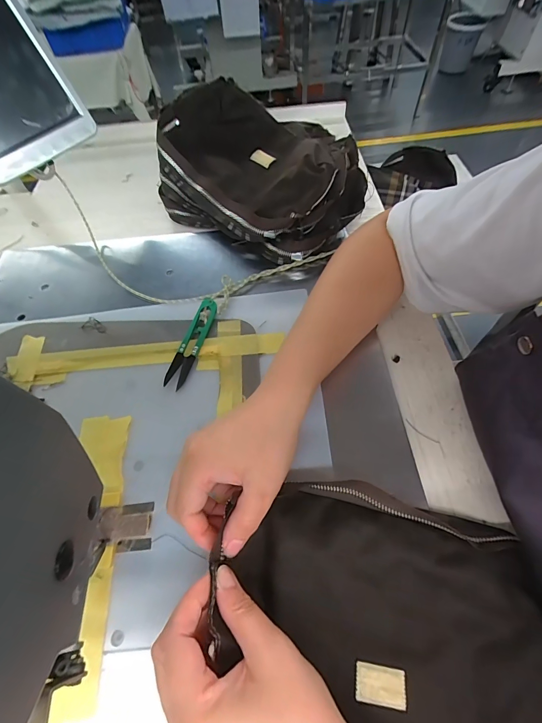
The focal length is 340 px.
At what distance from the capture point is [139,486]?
0.28m

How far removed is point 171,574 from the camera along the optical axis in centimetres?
25.1

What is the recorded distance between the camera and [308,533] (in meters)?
0.23

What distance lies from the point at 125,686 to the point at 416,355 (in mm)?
352

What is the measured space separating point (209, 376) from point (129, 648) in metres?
0.21

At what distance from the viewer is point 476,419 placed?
0.870 feet

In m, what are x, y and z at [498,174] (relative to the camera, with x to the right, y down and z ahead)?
(0.167, -0.137, 0.246)

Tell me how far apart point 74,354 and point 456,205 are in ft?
1.26

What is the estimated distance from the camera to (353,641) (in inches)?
8.44

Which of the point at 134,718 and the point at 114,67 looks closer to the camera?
the point at 134,718

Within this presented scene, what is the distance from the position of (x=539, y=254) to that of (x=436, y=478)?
0.18 m

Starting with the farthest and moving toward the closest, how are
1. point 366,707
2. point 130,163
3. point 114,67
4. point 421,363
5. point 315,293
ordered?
point 114,67 → point 130,163 → point 421,363 → point 315,293 → point 366,707

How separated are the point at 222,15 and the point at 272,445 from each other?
112.77 inches

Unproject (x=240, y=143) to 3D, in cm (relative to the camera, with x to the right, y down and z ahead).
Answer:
(-4.2, -30.3, 46.8)

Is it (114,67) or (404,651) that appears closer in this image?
(404,651)

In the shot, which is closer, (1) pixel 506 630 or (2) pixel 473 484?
(1) pixel 506 630

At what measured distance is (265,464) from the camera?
226mm

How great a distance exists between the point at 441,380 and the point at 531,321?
0.12 meters

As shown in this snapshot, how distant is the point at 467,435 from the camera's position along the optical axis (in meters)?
0.30

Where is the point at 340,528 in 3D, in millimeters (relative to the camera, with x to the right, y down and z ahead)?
(49, 119, 239)

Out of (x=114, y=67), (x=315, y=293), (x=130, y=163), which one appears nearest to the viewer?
(x=315, y=293)

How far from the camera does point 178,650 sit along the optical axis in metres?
0.17

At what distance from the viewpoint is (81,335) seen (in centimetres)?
36.7
